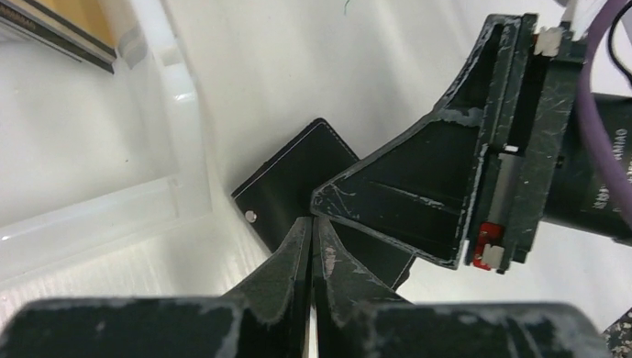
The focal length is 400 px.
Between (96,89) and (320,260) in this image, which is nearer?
(320,260)

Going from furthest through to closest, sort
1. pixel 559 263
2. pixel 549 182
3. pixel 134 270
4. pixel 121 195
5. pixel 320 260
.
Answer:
pixel 559 263, pixel 134 270, pixel 121 195, pixel 549 182, pixel 320 260

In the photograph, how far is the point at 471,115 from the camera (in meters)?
0.16

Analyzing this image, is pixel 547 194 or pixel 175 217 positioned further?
pixel 175 217

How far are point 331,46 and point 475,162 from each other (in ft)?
0.50

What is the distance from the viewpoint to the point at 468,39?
1.081 feet

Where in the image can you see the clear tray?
(163, 201)

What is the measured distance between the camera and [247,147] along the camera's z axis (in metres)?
0.23

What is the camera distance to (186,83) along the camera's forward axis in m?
0.14

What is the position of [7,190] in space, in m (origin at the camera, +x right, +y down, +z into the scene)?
(-0.141, 0.005, 0.180)

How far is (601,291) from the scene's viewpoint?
0.33m

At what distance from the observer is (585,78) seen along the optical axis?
138mm

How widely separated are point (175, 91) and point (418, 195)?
0.11 meters

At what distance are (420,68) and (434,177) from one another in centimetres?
15.3

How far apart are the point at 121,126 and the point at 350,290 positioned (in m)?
0.17

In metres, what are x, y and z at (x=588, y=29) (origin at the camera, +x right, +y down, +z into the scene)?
(0.097, -0.053, 0.140)

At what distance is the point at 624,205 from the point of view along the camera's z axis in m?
0.12

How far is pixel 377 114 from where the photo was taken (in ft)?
0.90
